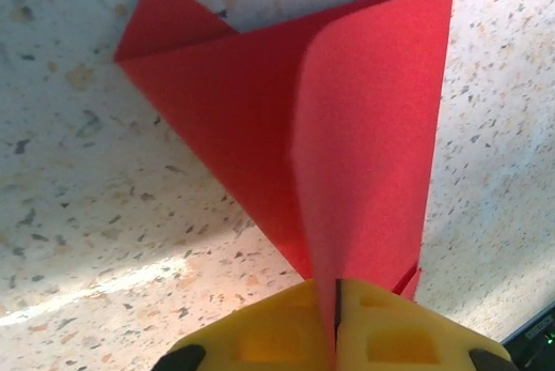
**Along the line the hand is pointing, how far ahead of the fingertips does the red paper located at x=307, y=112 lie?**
About 0.010 m.

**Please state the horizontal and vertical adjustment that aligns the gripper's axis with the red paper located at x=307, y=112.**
Left 0.006 m and up 0.041 m.

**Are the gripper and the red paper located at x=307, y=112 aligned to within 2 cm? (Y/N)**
N

